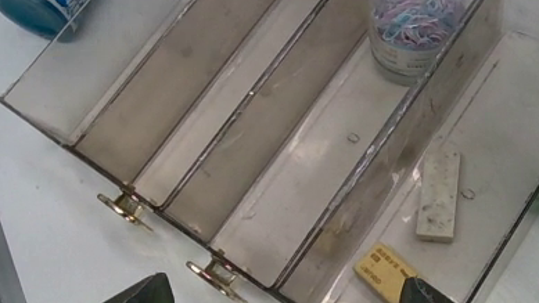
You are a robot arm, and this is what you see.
Query: To close the horizontal gap between the yellow eraser @ [383, 270] and the gripper by moving only the yellow eraser @ [383, 270], should it be shifted left or right?
Result: Left
Query: Sweeping your gaze up the frame from its lower edge, which would you notice first, the small speckled white eraser block @ [435, 222] or the yellow eraser @ [383, 270]?
Result: The yellow eraser
Query: To tap the small speckled white eraser block @ [435, 222] on the edge farthest from the gripper, which edge should the gripper aim for, left or right as seen by the camera?
Result: Right
Query: From which side should air be blown at the yellow eraser @ [383, 270] to move it toward the photo's middle, right or left?
Result: Right
